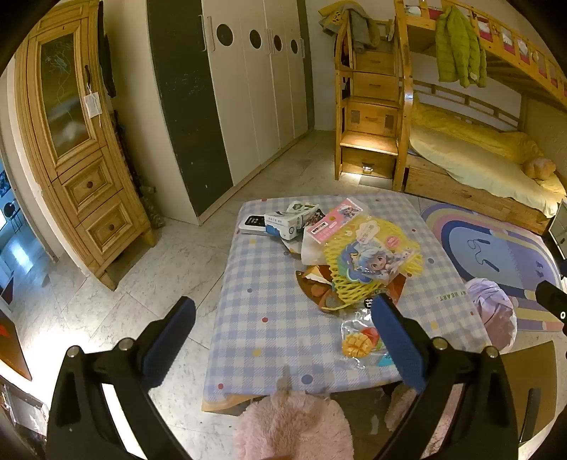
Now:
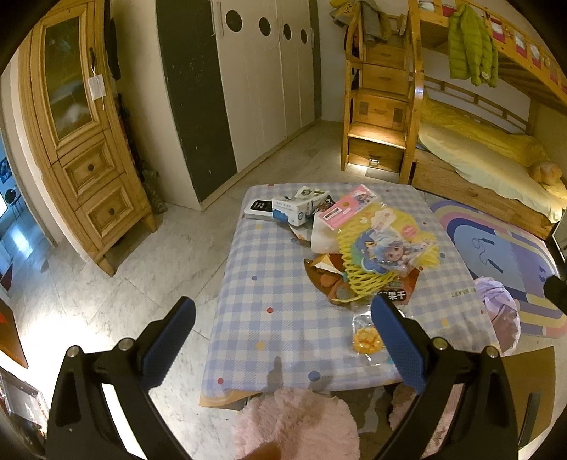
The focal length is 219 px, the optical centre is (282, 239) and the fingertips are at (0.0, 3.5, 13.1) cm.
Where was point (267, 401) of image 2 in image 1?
[264, 403]
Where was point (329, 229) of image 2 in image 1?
[316, 242]
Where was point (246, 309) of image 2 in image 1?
[242, 319]
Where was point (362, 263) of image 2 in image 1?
[347, 273]
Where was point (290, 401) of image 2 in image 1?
[284, 401]
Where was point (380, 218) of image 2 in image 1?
[364, 230]
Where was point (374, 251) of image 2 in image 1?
[358, 261]
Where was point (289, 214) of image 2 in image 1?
[281, 229]
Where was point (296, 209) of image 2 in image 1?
[287, 224]
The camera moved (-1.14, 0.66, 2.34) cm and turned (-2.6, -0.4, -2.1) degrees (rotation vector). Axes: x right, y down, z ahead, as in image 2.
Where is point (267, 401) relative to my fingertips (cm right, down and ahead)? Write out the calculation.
Same point in image 1: (264, 403)
Lens distortion: too large to triangulate
Depth by eye ≈ 19.5 cm
Right of the camera ≈ -1.7 cm
Down from the camera ≈ 18.1 cm
Offset = (right, down, depth) − fingertips = (-1.7, 18.1, 19.5) − (0.0, 3.5, 13.1) = (-1.7, 14.6, 6.4) cm
Between the fingers? no
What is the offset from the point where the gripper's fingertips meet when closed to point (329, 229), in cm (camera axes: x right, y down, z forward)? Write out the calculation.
Same point in image 1: (316, 242)
Lens distortion: too large to triangulate
Depth by eye ≈ 31.0 cm
Right of the camera = (x − centre x) × depth ÷ focal length = (329 − 282) × 31.0 ÷ 219 = 6.7 cm
Down from the camera = (y − centre y) × depth ÷ focal length = (229 − 239) × 31.0 ÷ 219 = -1.4 cm
Offset = (right, down, depth) − fingertips = (6.7, -1.4, 31.0) − (0.0, 3.5, 13.1) = (6.7, -4.9, 17.9) cm
Between the fingers? no
